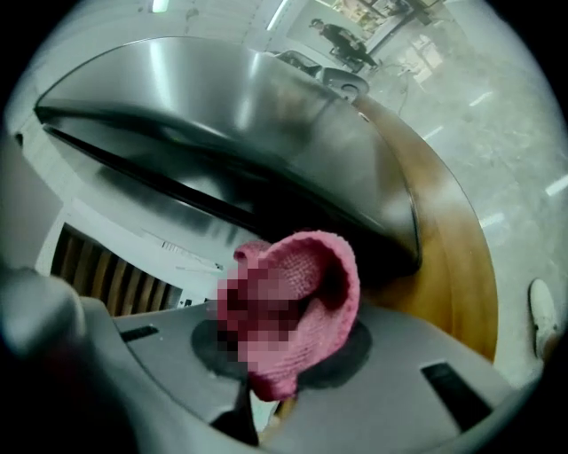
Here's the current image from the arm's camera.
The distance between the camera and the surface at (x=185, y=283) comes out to 0.86 m.
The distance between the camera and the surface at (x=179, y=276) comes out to 0.86 m.
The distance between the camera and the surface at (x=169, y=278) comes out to 0.81 m.
